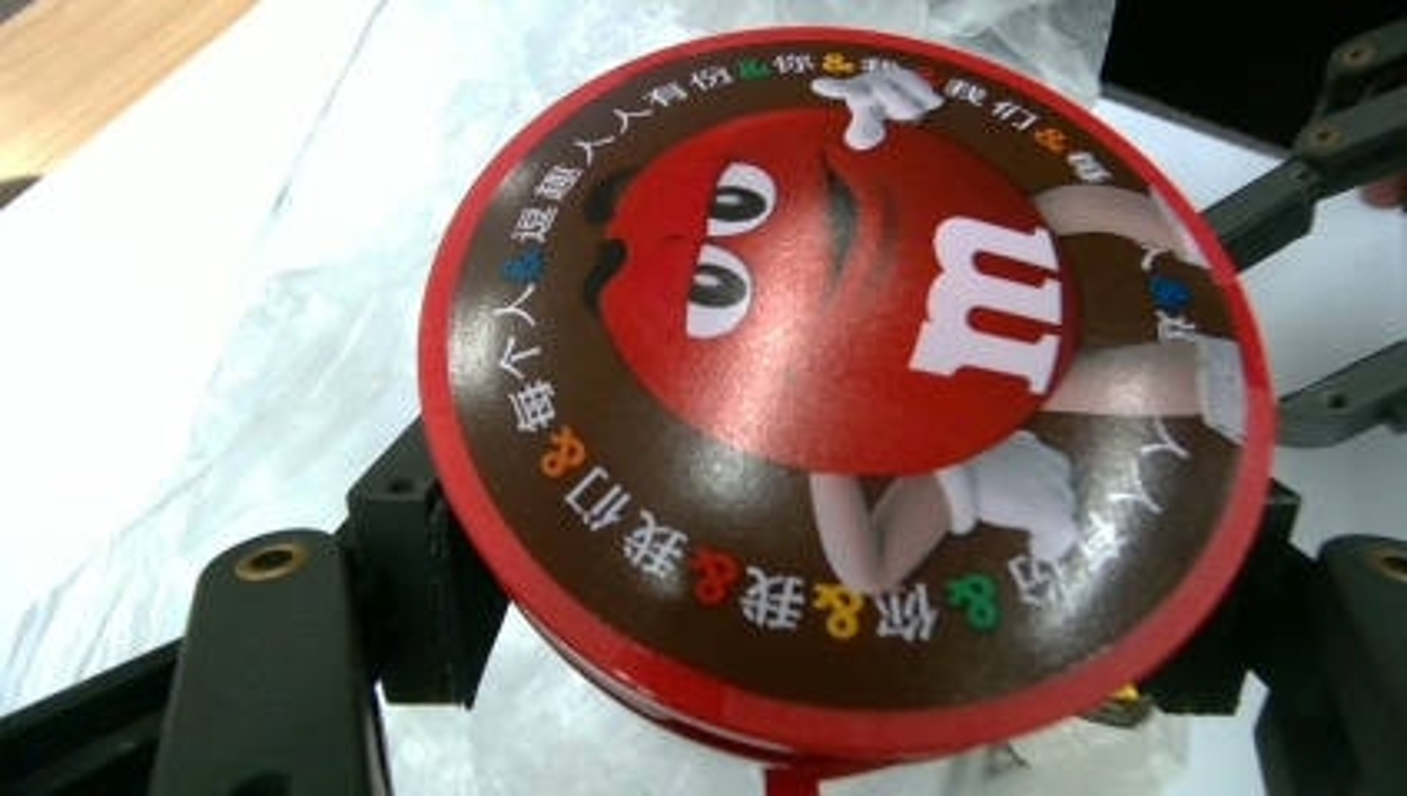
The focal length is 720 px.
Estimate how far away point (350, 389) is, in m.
0.22
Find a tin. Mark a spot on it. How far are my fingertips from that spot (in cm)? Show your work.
Where the fingertips would meet: at (768, 439), depth ≈ 11.2 cm
Tin: at (847, 383), depth ≈ 7.2 cm
Ahead = object depth - fingertip depth = 7.2 - 11.2 = -4.0 cm
Right of the fingertips ≈ 0.4 cm
Down from the fingertips ≈ -0.8 cm
Straight-line distance = sqrt(ahead^2 + right^2 + down^2) = sqrt((-4.0)^2 + 0.4^2 + (-0.8)^2) = 4.1 cm
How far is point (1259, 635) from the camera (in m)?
0.08
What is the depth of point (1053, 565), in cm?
6.4
